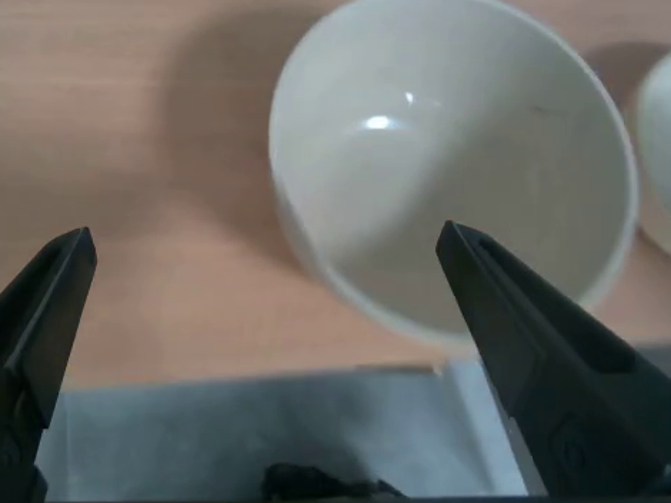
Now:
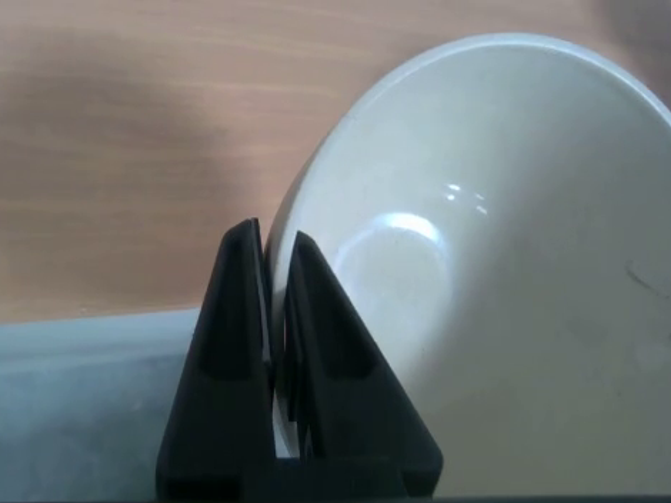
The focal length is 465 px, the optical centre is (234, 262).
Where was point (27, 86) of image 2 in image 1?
[126, 104]
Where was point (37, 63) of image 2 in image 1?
[137, 75]
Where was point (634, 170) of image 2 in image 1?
out of view
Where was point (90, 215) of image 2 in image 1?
[202, 261]
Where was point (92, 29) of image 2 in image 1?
[197, 27]
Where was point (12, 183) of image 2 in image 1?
[112, 225]
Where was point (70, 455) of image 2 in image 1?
[163, 444]
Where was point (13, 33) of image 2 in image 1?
[109, 40]
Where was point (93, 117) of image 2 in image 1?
[202, 138]
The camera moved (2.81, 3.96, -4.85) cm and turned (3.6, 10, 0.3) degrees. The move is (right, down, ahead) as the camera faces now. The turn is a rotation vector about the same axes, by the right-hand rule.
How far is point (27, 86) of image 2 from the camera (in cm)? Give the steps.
Same point in image 1: (126, 104)
Lens distortion: small
Corrected for the turn = (126, 104) rotated by (-3.6, -10, -0.3) degrees = (38, 129)
Parallax in y = 129 - 86 = 43 px
Pixels from centre = 129 - 262 = -133 px
Depth = (focal length · move down - pixels from centre · move ahead) / parallax = (465 · 3.96 - (-133) · (-4.85)) / 43 = (1841.4 - 645.05) / 43 = 1196.35 / 43 = 27.8 cm
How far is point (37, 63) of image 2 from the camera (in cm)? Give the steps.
Same point in image 1: (137, 75)
Lens distortion: small
Corrected for the turn = (137, 75) rotated by (-3.6, -10, -0.3) degrees = (51, 100)
Parallax in y = 100 - 63 = 37 px
Pixels from centre = 100 - 262 = -162 px
Depth = (focal length · move down - pixels from centre · move ahead) / parallax = (465 · 3.96 - (-162) · (-4.85)) / 37 = (1841.4 - 785.7) / 37 = 1055.7 / 37 = 28.5 cm
